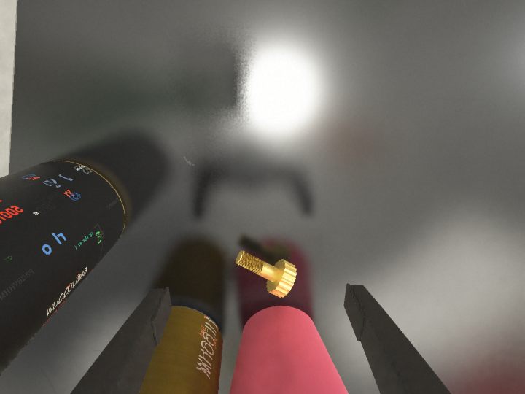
Relative to my gripper, is the bolt at column 275, row 275 on the left or the right?
right
Relative to my gripper, is the spot at column 83, row 176 on the left or the right?
left
Relative to my gripper, is the cup at column 284, row 356 on the left or the right?
right
Relative to my gripper, is the spot at column 122, row 97 on the left or the right?
left
Relative to my gripper, is the spot at column 157, row 273 on the left or the right?
left
How far forward must the end effector still travel before its fingertips come level with the bolt at column 275, row 275, in mm? Roughly is fine. Number only.
39
the depth at the cup at column 284, row 356, in mm? Roughly is fine. Number only.
168
